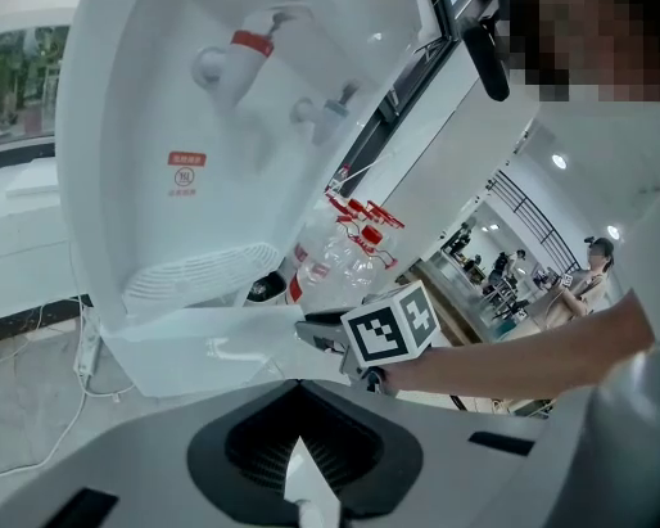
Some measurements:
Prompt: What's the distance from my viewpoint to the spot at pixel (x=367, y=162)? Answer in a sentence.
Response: The z-distance from the camera to the spot at pixel (x=367, y=162) is 137.0 cm.

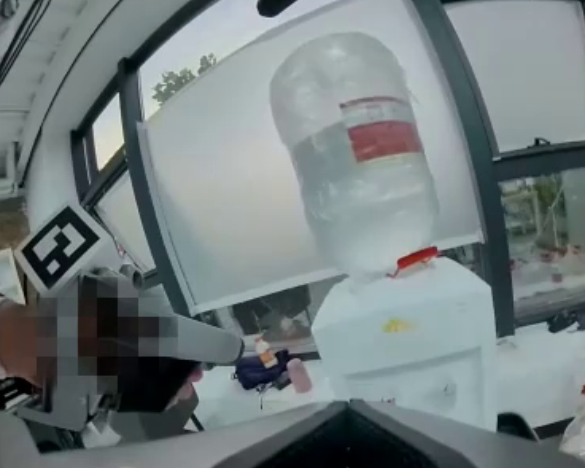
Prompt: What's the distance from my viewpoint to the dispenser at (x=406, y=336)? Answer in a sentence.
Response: The z-distance from the camera to the dispenser at (x=406, y=336) is 30.7 cm.

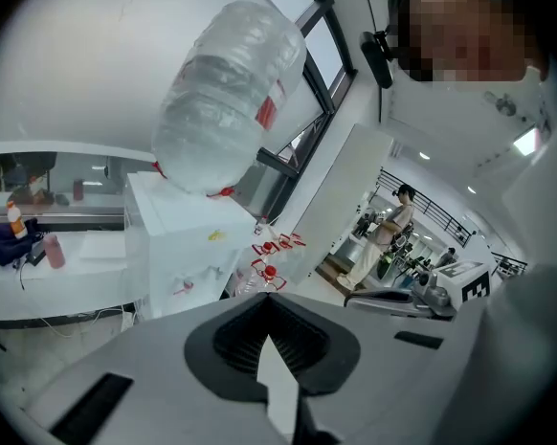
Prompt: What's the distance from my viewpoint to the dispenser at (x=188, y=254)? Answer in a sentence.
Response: The z-distance from the camera to the dispenser at (x=188, y=254) is 25.6 cm.

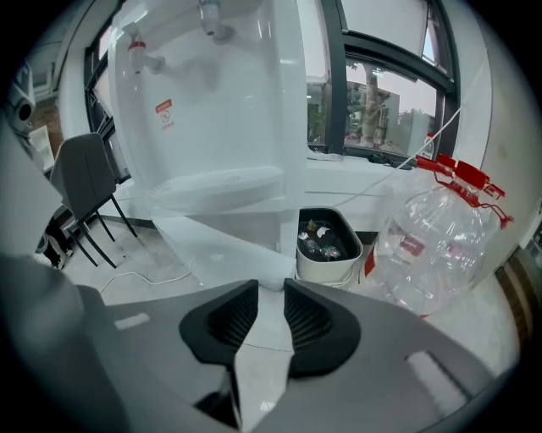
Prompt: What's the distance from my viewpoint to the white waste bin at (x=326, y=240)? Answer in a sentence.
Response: The z-distance from the camera to the white waste bin at (x=326, y=240) is 45.1 cm.

